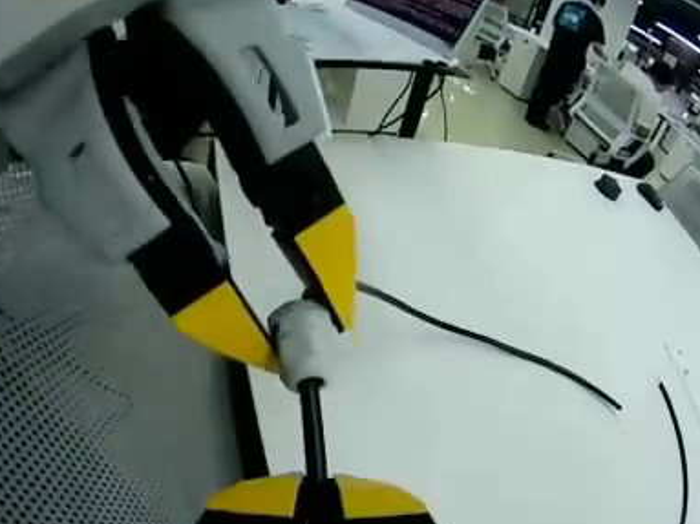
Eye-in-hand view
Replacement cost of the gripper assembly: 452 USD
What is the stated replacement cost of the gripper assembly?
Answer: 452 USD
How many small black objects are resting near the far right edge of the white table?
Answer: There are two small black objects.
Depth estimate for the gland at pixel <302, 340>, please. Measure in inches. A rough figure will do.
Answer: 5 in.
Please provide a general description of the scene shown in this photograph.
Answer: Gripper fingers with yellow tips hold a pale cylindrical piece attached to a black rod above a white table. Black cable-like strands lie on the tabletop. An office area with chairs, desks and people is visible in the background.
